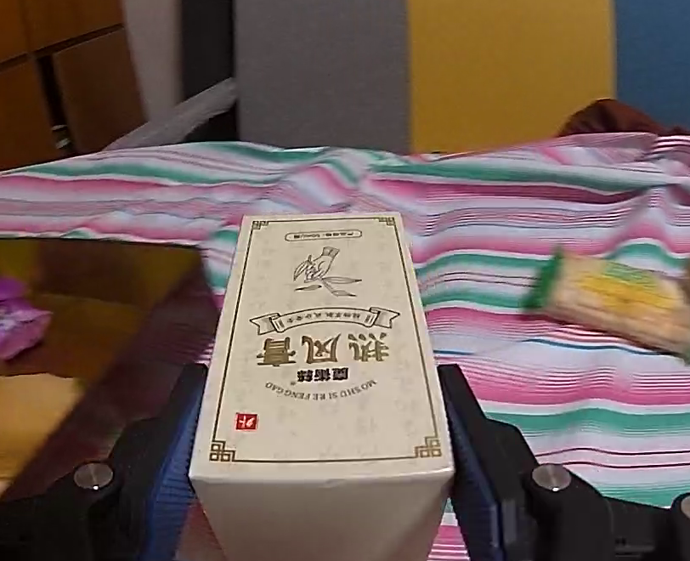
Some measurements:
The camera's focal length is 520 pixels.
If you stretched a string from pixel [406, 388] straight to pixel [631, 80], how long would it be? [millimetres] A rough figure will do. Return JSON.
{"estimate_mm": 907}
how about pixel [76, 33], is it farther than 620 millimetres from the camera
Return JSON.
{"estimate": true}
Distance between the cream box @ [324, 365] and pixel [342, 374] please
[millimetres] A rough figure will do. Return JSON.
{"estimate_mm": 4}
